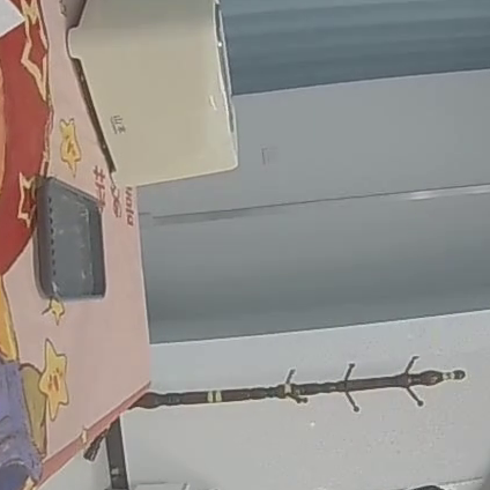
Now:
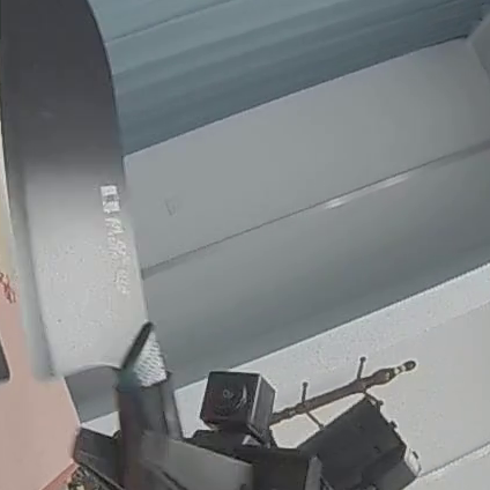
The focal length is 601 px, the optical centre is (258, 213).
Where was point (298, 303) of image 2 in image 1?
[366, 283]
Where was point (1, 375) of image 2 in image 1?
[97, 290]
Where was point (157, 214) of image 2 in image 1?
[251, 160]
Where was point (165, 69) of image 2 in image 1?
[298, 20]
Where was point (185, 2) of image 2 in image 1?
out of view
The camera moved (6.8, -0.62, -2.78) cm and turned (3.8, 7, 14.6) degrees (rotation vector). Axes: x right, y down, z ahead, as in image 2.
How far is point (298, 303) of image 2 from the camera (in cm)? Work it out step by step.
Same point in image 1: (366, 283)
Lens distortion: small
Without the rotation = (366, 283) rotated by (-3.8, -7, -14.6) degrees = (312, 302)
Shift in x = 312 - 298 = 14 px
Pixels from centre = 312 - 258 = 54 px
Depth = (focal length * move right - pixels from centre * move ahead) / shift = (601 * 6.8 - 54 * (-2.78)) / 14 = (4086.8 - (-150.12)) / 14 = 4236.92 / 14 = 302.6 cm
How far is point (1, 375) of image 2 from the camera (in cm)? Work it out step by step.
Same point in image 1: (97, 290)
Lens distortion: too large to triangulate
Depth by eye ~ 60.0 cm
